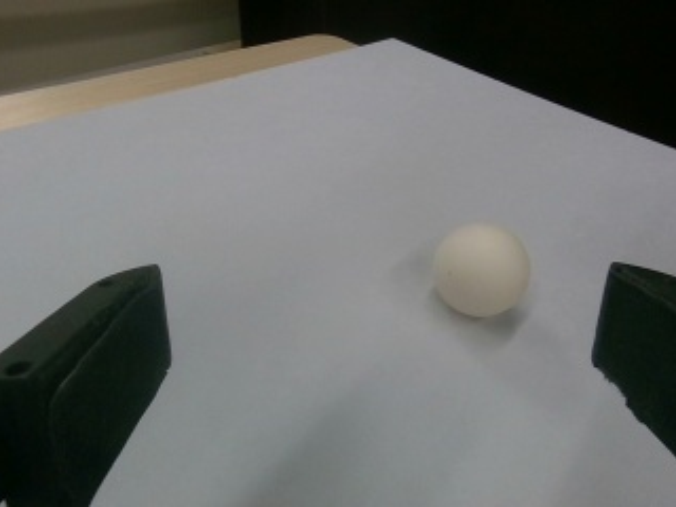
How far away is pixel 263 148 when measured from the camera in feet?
0.960

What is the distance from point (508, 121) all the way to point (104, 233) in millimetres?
294

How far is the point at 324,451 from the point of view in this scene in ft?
0.503

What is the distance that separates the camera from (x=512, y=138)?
1.103 ft

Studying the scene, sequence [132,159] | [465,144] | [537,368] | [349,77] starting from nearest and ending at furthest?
1. [537,368]
2. [132,159]
3. [465,144]
4. [349,77]

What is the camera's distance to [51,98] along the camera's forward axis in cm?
35.4

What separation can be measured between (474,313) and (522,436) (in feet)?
0.162

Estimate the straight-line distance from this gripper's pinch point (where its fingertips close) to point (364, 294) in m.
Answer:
0.095

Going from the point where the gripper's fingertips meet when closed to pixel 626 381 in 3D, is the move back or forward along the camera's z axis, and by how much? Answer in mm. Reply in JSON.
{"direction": "back", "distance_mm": 39}

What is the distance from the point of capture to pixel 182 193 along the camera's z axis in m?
0.250

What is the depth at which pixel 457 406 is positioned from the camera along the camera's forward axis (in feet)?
0.560

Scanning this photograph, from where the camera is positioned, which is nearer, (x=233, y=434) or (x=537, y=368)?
(x=233, y=434)

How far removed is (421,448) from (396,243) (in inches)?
4.21

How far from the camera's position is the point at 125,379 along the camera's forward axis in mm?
71

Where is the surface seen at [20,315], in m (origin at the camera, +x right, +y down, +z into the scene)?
(-0.127, 0.025, 0.181)

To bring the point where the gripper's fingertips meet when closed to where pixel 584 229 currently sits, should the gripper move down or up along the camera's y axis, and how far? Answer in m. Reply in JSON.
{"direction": "up", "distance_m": 0.021}

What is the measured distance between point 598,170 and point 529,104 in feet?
0.326

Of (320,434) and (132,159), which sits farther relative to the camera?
(132,159)

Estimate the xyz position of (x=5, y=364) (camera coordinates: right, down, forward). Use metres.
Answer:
(-0.040, 0.013, 0.054)

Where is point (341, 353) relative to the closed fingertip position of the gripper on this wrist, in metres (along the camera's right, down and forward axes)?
(-0.007, 0.032, 0.069)

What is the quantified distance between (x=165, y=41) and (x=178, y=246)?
146.2cm

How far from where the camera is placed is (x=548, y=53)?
0.704m

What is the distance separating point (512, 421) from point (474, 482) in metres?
0.030

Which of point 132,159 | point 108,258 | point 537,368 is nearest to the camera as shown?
point 537,368

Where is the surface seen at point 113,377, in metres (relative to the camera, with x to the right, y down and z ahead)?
(-0.033, 0.018, 0.067)

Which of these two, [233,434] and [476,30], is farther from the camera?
[476,30]

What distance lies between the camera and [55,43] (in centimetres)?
124.2
